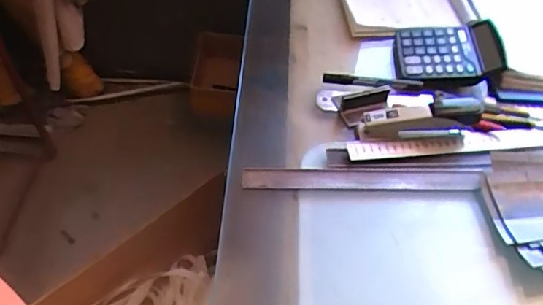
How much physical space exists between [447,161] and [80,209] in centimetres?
124.2

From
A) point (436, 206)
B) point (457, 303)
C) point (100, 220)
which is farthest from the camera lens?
point (100, 220)

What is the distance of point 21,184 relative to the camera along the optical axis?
5.069 feet

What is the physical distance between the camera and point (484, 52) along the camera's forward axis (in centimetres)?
75.1

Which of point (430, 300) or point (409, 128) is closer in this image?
point (430, 300)

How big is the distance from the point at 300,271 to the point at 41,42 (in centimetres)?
146.1

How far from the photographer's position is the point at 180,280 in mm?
1003

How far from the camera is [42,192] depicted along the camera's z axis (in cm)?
153.2

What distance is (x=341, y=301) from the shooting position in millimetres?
497

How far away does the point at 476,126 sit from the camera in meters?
0.651

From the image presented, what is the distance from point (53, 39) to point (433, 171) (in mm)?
1337

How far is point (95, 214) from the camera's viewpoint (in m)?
1.566

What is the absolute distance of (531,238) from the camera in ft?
1.791

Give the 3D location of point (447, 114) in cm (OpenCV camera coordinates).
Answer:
(22.8, -5.0, 63.4)

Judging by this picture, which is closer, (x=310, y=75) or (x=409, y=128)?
(x=409, y=128)

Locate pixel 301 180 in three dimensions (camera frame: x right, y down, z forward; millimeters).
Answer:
(36, 34, 592)

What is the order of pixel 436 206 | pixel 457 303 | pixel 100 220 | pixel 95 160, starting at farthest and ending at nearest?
1. pixel 95 160
2. pixel 100 220
3. pixel 436 206
4. pixel 457 303

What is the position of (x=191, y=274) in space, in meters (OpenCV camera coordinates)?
(-0.156, 0.238, 0.950)

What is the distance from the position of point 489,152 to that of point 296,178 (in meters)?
0.263

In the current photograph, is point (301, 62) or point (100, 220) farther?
point (100, 220)

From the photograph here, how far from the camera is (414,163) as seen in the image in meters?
0.627

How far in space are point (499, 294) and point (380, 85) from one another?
1.075ft

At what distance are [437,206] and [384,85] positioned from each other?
0.208 meters
